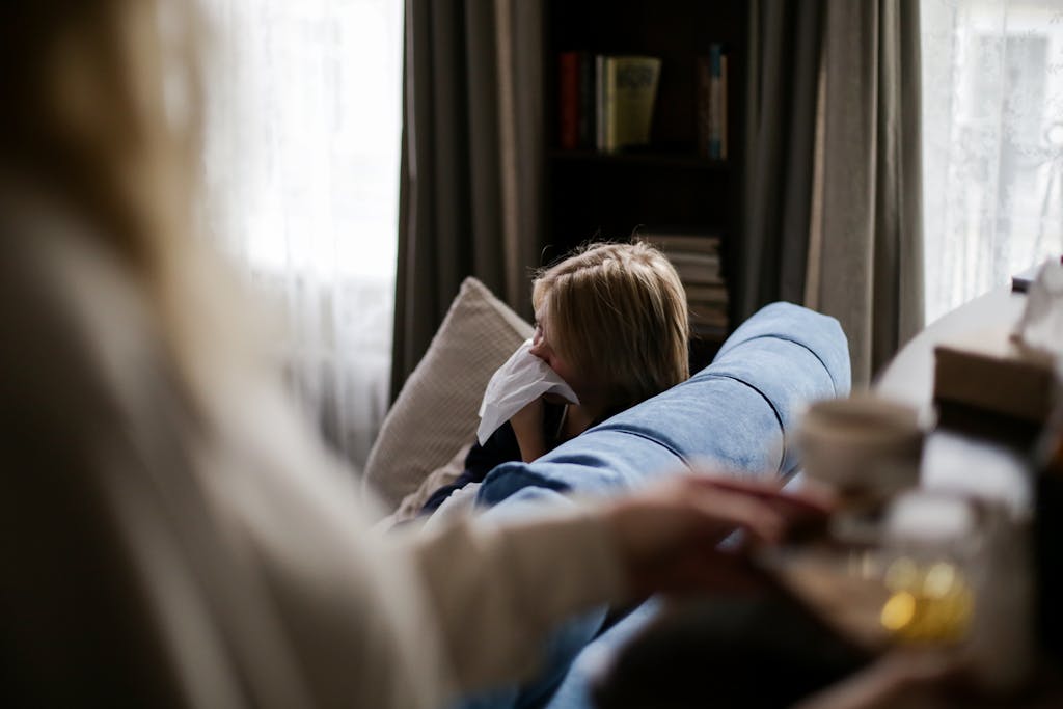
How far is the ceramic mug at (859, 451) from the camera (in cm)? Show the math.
Opposite edges: (791, 444), (924, 444)
True size ≈ 9.7 cm
Apparent size = 924 - 791 = 133 px
Focal length ≈ 1120 px
Distance from the camera = focal length * true size / apparent size = 1120 * 9.7 / 133 = 81.7 cm
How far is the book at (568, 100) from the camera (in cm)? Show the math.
Opposite edges: (569, 51), (569, 149)
True size ≈ 25.6 cm
Apparent size = 149 - 51 = 98 px
Distance from the camera = focal length * true size / apparent size = 1120 * 25.6 / 98 = 292.6 cm
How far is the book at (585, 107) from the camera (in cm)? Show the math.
Opposite edges: (587, 52), (586, 148)
True size ≈ 25.1 cm
Apparent size = sqrt((587 - 586)^2 + (148 - 52)^2) = 96 px
Distance from the camera = focal length * true size / apparent size = 1120 * 25.1 / 96 = 292.8 cm
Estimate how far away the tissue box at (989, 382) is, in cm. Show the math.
Opposite edges: (933, 351), (1059, 380)
True size ≈ 11.6 cm
Apparent size = sqrt((1059 - 933)^2 + (380 - 351)^2) = 129 px
Distance from the camera = focal length * true size / apparent size = 1120 * 11.6 / 129 = 100.7 cm
